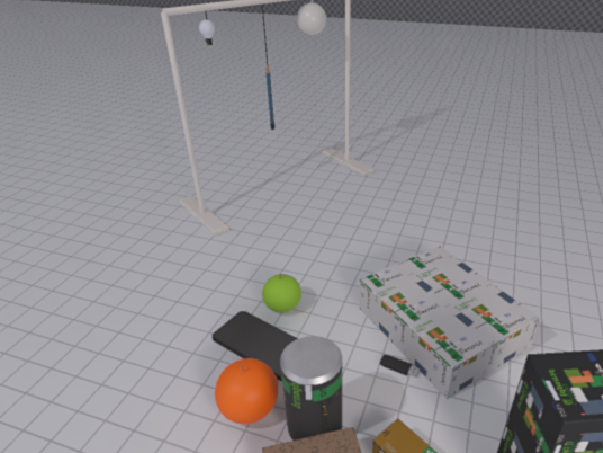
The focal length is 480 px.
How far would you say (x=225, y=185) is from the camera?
3.590ft

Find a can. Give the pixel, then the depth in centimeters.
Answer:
(313, 387), 48.0 centimeters

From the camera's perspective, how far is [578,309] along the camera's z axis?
70.4 cm

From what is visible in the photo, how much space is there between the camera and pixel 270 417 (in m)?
0.58

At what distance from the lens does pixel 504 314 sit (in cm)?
62.1

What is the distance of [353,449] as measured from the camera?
50.3 centimetres

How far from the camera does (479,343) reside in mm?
583

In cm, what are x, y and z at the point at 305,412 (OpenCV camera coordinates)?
(0.4, 19.8, 50.5)

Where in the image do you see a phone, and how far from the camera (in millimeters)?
(253, 339), 683 millimeters

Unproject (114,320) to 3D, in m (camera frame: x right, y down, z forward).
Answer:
(-0.282, 0.142, 0.745)

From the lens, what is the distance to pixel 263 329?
698 mm

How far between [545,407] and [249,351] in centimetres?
39.8

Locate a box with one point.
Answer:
(447, 318)

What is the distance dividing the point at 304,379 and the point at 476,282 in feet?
1.08

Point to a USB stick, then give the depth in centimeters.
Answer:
[398, 365], 62.7 centimeters

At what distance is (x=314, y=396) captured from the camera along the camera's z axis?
1.601ft

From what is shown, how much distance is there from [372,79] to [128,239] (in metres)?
1.15
